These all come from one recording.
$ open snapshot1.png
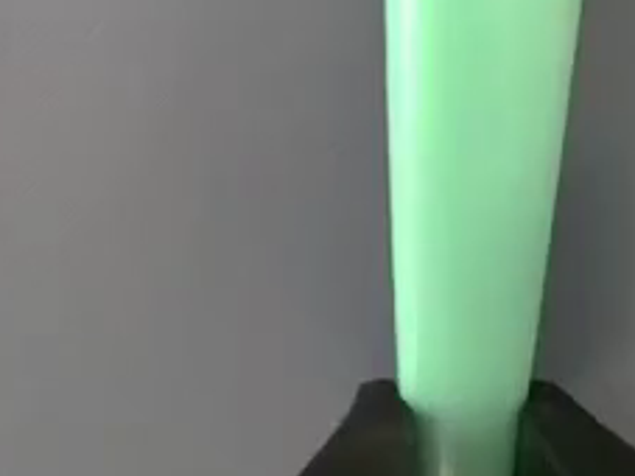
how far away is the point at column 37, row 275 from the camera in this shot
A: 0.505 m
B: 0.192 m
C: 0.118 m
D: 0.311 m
C: 0.118 m
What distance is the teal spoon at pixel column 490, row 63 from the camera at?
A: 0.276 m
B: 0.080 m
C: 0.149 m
B: 0.080 m
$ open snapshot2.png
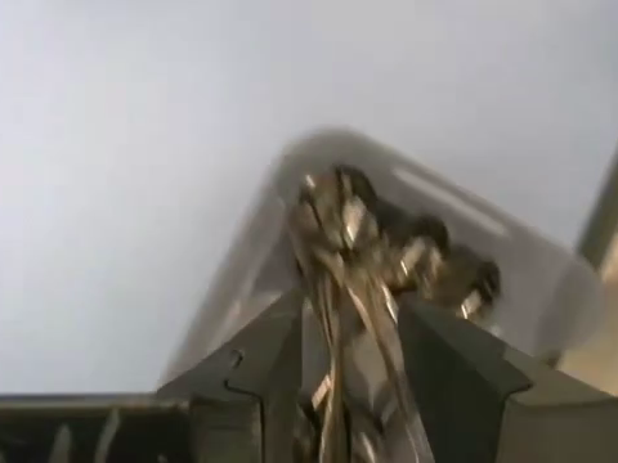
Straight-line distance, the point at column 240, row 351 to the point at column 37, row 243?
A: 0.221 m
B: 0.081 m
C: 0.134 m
A: 0.221 m
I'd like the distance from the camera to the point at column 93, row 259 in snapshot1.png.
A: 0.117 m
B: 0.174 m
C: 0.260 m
A: 0.117 m
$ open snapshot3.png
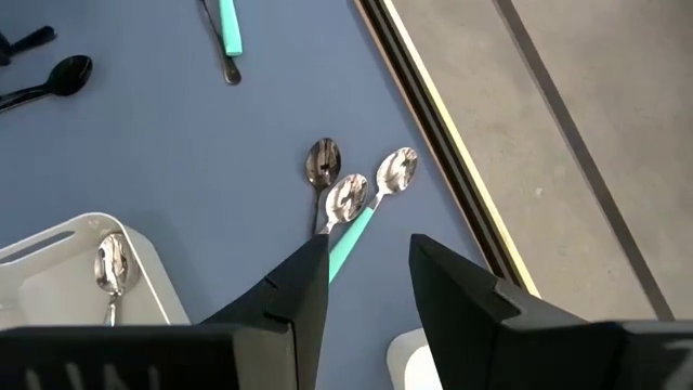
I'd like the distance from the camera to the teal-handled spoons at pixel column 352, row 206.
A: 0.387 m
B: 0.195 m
A: 0.387 m
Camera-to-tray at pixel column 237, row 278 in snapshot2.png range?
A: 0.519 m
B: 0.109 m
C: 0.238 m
C: 0.238 m
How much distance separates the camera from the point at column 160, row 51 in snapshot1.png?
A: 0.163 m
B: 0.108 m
B: 0.108 m
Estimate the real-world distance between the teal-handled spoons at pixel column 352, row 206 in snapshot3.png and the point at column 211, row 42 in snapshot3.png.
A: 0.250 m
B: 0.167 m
A: 0.250 m
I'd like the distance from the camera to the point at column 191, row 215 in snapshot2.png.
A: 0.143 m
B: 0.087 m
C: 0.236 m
C: 0.236 m
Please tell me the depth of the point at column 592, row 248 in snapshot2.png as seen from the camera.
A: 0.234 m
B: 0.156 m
A: 0.234 m
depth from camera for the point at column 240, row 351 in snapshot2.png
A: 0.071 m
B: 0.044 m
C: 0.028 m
A: 0.071 m
